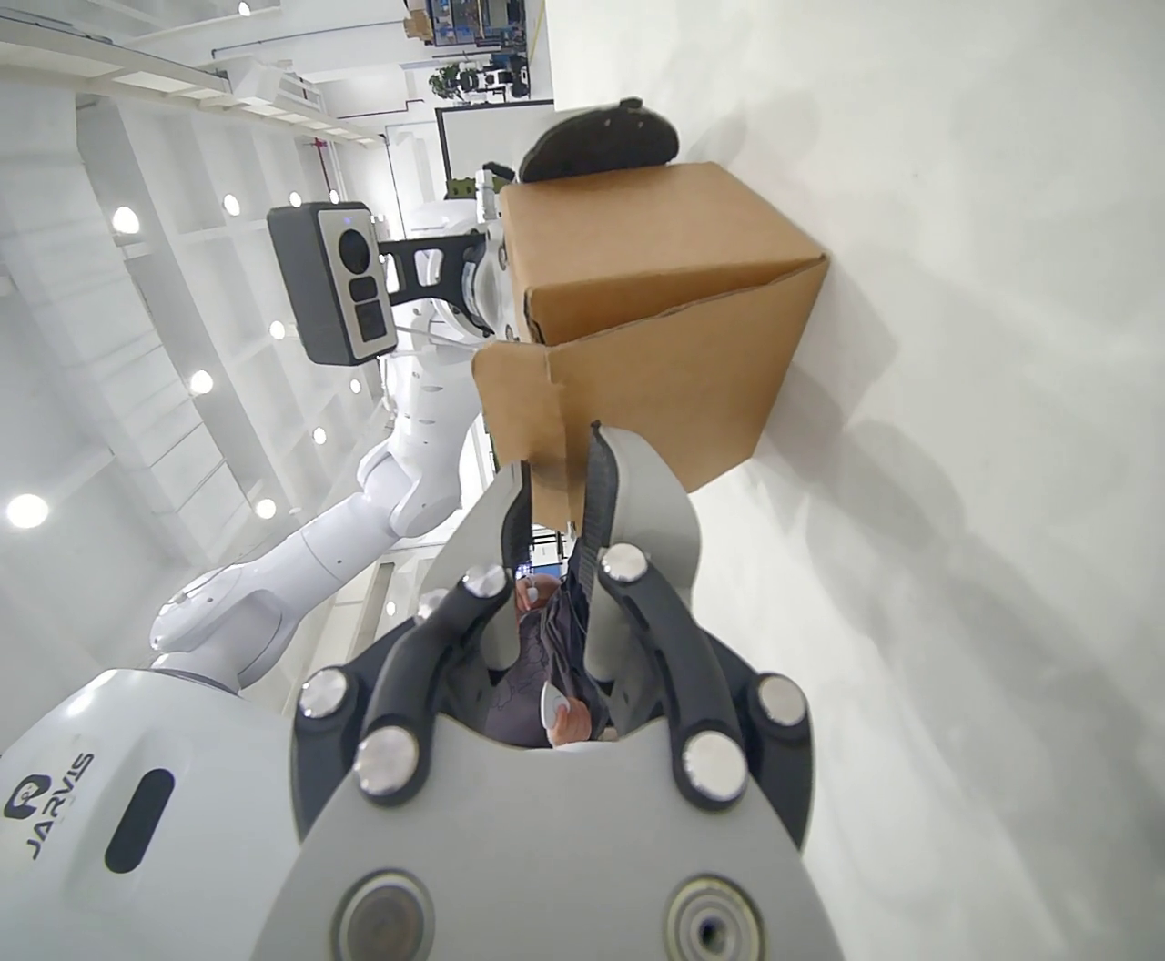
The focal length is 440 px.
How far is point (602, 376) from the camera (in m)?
0.11
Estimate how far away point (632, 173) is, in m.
0.15
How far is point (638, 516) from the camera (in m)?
0.09
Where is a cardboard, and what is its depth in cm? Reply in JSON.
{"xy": [665, 295], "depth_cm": 11.0}
